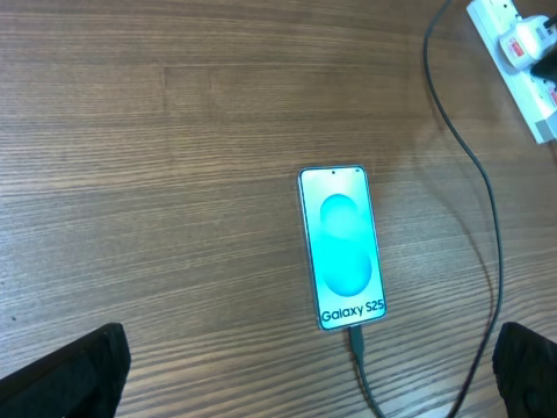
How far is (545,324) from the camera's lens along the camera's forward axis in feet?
1.375

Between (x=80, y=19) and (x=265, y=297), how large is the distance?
10.53 inches

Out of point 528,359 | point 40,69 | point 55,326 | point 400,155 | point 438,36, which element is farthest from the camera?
point 438,36

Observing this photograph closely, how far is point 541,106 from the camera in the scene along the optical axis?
0.438 m

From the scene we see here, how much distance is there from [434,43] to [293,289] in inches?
13.05

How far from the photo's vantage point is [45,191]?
28.5 centimetres

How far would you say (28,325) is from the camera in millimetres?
269

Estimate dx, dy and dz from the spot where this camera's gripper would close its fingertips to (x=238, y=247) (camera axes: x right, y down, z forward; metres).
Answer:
(-0.041, -0.001, 0.225)

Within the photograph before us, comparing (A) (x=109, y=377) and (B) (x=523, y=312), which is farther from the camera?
(B) (x=523, y=312)

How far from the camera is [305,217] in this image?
0.339 metres

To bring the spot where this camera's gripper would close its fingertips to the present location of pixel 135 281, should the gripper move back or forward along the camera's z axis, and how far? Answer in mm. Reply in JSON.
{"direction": "forward", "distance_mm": 198}

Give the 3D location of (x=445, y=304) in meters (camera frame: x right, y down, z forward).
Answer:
(0.174, 0.100, 0.377)

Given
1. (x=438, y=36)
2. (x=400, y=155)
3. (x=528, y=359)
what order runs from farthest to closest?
(x=438, y=36) → (x=400, y=155) → (x=528, y=359)

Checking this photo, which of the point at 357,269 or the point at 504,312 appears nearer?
the point at 357,269

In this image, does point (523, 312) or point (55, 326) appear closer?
point (55, 326)

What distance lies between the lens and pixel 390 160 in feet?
1.252

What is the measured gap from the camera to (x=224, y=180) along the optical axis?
1.068 ft

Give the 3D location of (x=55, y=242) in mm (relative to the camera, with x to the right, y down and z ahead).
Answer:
(-158, 24, 281)

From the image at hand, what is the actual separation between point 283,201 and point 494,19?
356 millimetres

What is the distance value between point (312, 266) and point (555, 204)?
0.355 m

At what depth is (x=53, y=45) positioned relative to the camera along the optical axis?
0.301m

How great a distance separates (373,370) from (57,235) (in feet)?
0.933

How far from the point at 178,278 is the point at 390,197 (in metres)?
0.215

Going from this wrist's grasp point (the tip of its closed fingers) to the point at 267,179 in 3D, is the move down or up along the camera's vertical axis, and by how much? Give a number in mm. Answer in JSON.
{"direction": "up", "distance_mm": 60}

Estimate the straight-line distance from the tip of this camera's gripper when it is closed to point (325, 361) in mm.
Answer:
256

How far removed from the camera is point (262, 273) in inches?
12.72

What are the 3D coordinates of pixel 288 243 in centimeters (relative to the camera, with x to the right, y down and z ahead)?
(0.9, 3.0, 33.4)
